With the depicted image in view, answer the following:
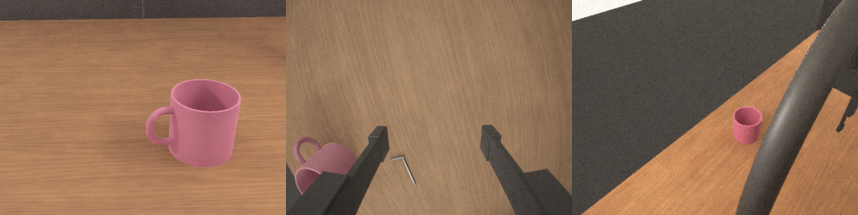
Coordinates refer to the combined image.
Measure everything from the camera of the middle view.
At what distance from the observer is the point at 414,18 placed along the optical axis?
228mm

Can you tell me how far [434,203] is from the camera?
311 mm

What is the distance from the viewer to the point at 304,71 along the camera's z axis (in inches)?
9.67

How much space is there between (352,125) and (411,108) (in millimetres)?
106

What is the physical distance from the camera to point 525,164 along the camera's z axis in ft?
0.949

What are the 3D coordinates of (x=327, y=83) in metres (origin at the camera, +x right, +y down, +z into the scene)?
(-0.169, -0.039, 0.252)

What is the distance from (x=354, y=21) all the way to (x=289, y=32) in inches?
5.79

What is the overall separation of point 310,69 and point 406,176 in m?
0.255

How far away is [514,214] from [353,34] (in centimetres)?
50.1

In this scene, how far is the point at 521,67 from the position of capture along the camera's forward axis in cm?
24.4

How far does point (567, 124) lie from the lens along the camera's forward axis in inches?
10.58

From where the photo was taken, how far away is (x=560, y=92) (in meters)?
0.253

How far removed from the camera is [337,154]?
252 mm

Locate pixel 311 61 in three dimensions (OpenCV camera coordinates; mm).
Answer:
(-203, -78, 242)

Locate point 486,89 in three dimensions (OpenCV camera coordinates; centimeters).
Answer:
(8.9, -2.7, 25.4)

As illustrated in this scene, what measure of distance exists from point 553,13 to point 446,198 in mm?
401

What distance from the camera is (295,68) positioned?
0.801ft
